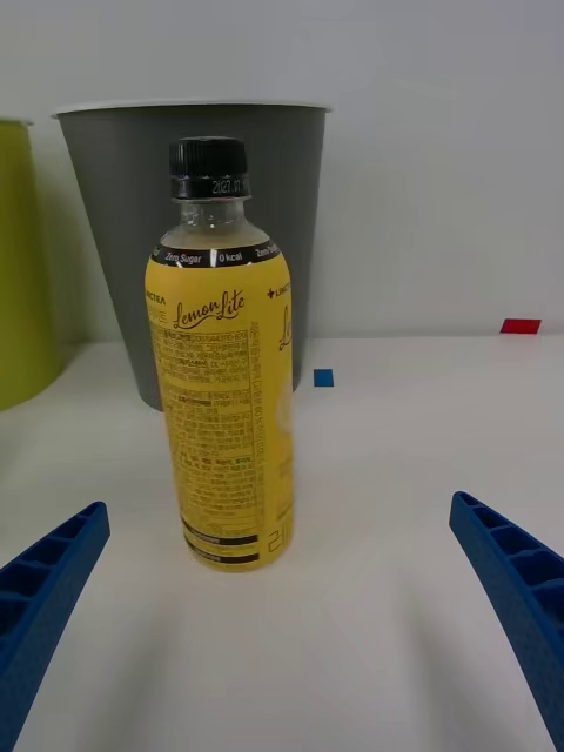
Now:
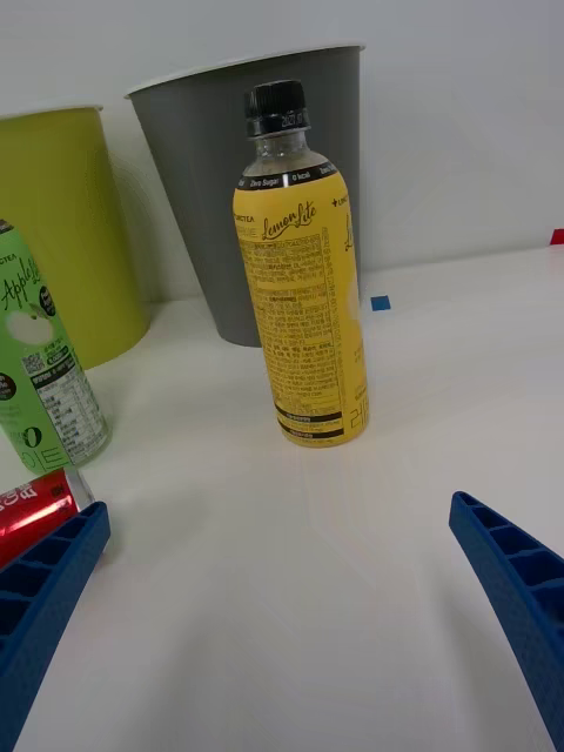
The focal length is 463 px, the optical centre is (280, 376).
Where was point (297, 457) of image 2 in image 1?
[199, 584]
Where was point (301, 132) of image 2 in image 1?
[238, 201]
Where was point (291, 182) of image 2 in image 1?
[218, 263]
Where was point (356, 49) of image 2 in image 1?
[322, 111]
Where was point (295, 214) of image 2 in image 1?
[218, 303]
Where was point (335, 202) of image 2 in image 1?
[271, 293]
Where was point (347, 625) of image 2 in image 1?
out of view
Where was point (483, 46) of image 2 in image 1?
[451, 130]
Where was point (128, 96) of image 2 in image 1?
[57, 116]
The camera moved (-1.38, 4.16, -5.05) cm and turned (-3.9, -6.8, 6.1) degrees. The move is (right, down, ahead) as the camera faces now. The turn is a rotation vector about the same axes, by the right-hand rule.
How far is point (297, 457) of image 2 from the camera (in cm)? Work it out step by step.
Same point in image 1: (199, 584)
Lens distortion: small
Without the rotation = (199, 584) rotated by (3.9, 6.8, -6.1) degrees = (276, 549)
Shift in y = 549 − 457 = 92 px
Pixels from centre = 549 − 376 = 173 px
Depth = (focal length × move down − pixels from centre × move ahead) ÷ shift = (463 × 4.16 − 173 × (-5.05)) ÷ 92 = (1926.08 − (-873.65)) ÷ 92 = 2799.73 ÷ 92 = 30.4 cm
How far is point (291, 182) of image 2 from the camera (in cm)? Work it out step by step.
Same point in image 1: (218, 263)
Lens distortion: small
Without the rotation = (218, 263) rotated by (3.9, 6.8, -6.1) degrees = (259, 235)
Shift in y = 235 − 182 = 53 px
Pixels from centre = 235 − 376 = -141 px
Depth = (focal length × move down − pixels from centre × move ahead) ÷ shift = (463 × 4.16 − (-141) × (-5.05)) ÷ 53 = (1926.08 − 712.05) ÷ 53 = 1214.03 ÷ 53 = 22.9 cm
